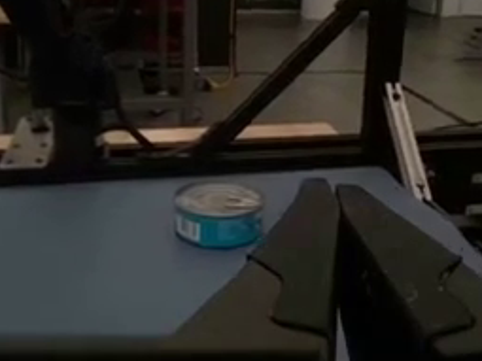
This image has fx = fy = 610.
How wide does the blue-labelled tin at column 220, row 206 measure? approx. 3.0 in
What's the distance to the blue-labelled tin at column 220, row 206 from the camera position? approx. 22.3 in
